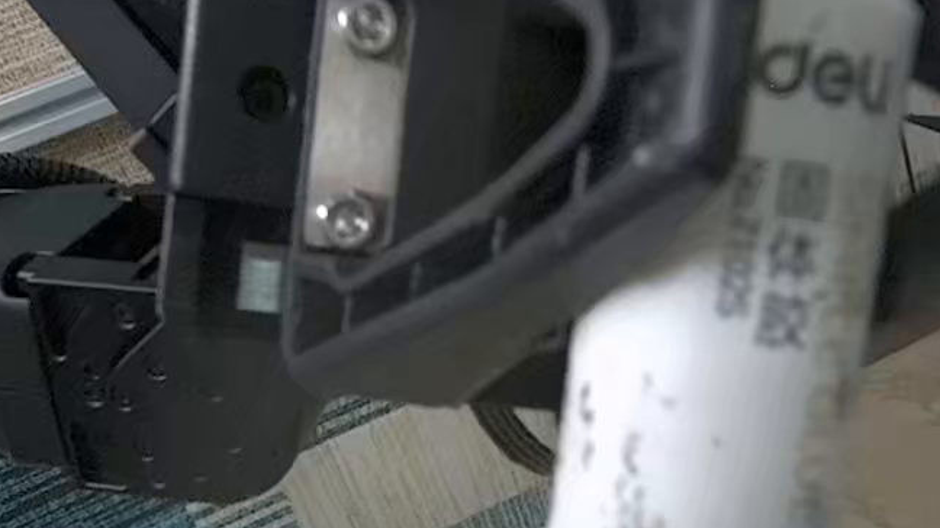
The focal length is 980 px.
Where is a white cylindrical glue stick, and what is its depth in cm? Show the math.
Location: (717, 360)
Edge pixels: (605, 299), (865, 339)
Span in pixels = √((865 − 605)² + (339 − 299)²) = 263 px
Actual span ≈ 2.0 cm
Distance = focal length × actual span ÷ span in pixels = 980 × 2.0 ÷ 263 = 7.5 cm
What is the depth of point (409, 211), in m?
0.113
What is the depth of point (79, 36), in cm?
20.0
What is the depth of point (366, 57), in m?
0.116
